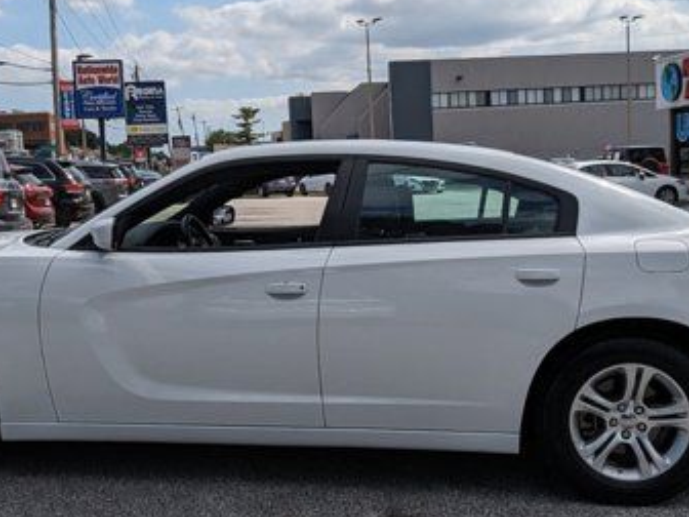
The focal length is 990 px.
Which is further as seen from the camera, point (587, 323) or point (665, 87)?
point (665, 87)

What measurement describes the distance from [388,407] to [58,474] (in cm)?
161

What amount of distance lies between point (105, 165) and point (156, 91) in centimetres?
4145

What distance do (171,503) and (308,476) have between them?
673mm

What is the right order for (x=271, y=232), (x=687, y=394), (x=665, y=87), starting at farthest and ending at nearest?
1. (x=665, y=87)
2. (x=271, y=232)
3. (x=687, y=394)

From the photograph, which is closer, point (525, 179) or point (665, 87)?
point (525, 179)

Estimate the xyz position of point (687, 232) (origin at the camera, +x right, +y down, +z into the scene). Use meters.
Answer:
(1.43, -0.10, 4.18)

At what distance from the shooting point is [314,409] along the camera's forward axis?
4.18 m

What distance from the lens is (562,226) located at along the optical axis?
165 inches

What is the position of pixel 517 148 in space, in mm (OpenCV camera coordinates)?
(11991, -7578, 69492)

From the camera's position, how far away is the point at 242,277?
4199 millimetres

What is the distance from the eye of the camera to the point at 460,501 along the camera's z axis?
4181 millimetres

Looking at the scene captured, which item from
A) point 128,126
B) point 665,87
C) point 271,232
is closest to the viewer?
point 271,232

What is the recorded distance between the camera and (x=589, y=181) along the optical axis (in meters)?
4.32

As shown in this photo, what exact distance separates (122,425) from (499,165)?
78.9 inches

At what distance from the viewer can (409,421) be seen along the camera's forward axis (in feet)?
13.6

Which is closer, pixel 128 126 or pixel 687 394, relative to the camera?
pixel 687 394

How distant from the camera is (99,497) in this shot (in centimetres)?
424

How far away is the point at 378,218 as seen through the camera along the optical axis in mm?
4297

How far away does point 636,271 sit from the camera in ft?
13.2

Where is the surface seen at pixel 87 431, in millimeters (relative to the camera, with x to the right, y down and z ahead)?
(-1142, 769, 4339)

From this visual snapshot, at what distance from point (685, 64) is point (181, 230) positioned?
3155 cm

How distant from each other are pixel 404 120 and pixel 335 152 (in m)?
68.0
